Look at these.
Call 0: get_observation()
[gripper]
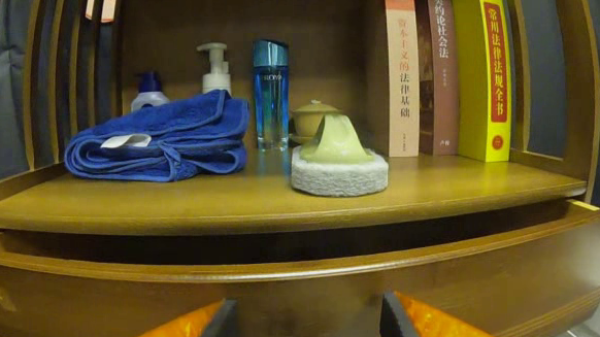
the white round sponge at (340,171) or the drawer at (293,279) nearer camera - The drawer
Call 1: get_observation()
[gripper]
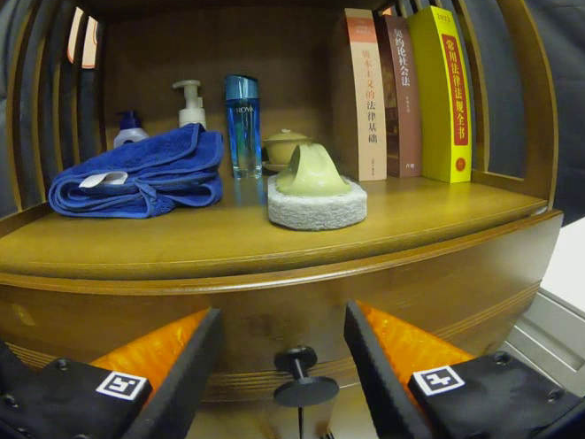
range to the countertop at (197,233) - 21 cm
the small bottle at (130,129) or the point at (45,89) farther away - The small bottle at (130,129)
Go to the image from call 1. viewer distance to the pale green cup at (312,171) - 21 cm
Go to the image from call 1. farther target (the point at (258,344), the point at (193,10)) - The point at (193,10)
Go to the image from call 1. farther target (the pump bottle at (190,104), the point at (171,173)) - The pump bottle at (190,104)
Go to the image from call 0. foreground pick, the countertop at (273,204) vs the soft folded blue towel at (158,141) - The countertop
